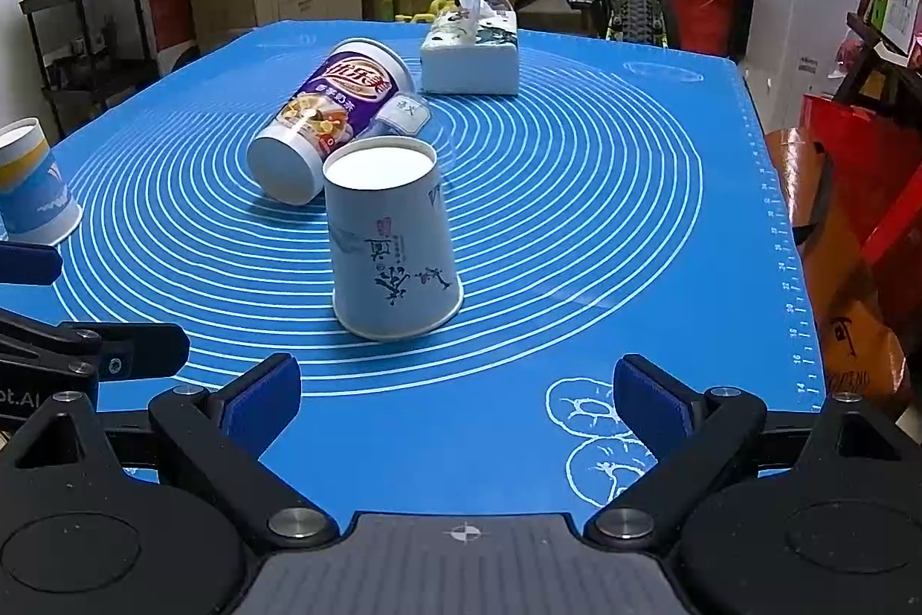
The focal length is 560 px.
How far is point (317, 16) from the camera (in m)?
1.228
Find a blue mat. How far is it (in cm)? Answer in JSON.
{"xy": [616, 187], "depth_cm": 36.1}
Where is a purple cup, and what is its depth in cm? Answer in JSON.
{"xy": [326, 121], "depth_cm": 33.7}
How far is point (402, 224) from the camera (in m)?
0.227
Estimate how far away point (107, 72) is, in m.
1.044
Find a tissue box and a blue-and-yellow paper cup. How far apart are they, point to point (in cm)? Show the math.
Tissue box: pixel (471, 56), depth: about 47.2 cm
Blue-and-yellow paper cup: pixel (27, 179), depth: about 28.6 cm
Difference in the image plane: about 32.3 cm
Depth difference = 47.2 - 28.6 = 18.6 cm
Total distance = sqrt(difference in the image plane^2 + depth difference^2) = sqrt(32.3^2 + 18.6^2) = 37.3 cm
